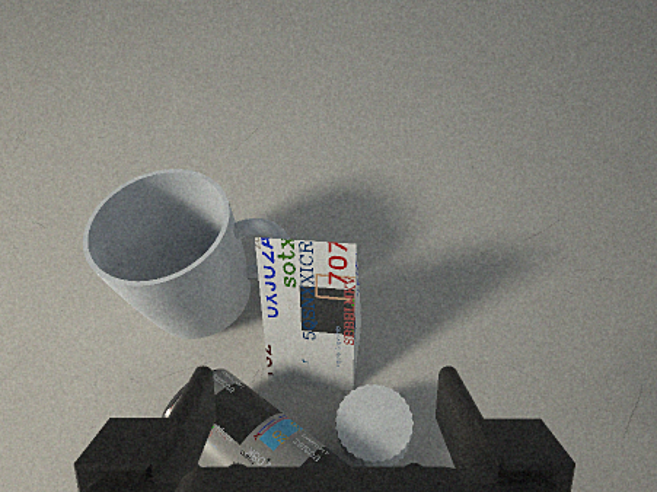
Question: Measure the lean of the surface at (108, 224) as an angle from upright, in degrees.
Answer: 2

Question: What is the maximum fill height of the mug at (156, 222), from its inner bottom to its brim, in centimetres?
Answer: 7.6

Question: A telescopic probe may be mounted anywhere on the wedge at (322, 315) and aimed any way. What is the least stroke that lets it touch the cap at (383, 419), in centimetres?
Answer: 0.7

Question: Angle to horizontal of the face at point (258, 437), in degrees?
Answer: 18

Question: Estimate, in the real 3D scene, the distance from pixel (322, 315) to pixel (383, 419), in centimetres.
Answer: 6.5

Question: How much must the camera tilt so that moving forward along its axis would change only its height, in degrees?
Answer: 36

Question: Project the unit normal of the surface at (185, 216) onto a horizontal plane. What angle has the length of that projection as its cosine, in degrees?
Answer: 5

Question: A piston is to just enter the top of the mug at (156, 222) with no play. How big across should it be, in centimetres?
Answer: 7.8

